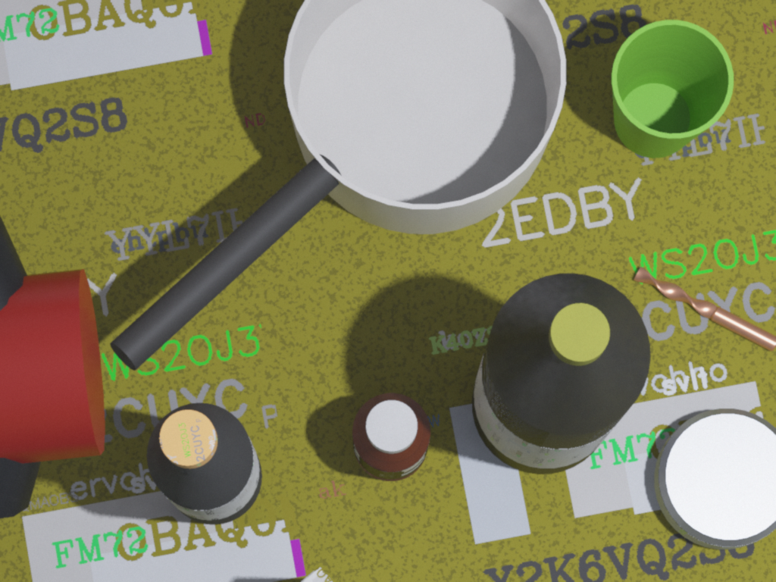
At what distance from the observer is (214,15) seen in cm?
167.3

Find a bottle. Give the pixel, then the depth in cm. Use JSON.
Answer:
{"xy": [204, 463], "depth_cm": 141.1}

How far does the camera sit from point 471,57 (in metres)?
1.665

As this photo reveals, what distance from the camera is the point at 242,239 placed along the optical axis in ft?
5.055

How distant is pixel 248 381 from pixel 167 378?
0.050m

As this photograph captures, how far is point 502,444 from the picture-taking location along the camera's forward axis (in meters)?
1.552

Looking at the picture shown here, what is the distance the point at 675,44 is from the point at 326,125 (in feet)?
0.749

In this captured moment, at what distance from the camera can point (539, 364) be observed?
4.468 ft

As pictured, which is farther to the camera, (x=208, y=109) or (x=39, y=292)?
(x=208, y=109)

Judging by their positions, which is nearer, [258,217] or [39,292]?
[39,292]

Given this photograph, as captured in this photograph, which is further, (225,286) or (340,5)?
(340,5)

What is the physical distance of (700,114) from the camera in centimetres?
162.8

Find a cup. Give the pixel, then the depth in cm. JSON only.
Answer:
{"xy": [669, 86], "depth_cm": 166.3}

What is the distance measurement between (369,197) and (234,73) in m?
0.163

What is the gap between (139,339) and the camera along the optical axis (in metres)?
1.515

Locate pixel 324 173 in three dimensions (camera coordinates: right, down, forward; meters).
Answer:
(-0.038, -0.070, 1.560)

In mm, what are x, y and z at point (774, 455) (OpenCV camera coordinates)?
(236, 101, 1594)

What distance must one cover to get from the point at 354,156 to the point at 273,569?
265 mm

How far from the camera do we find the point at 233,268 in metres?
1.538
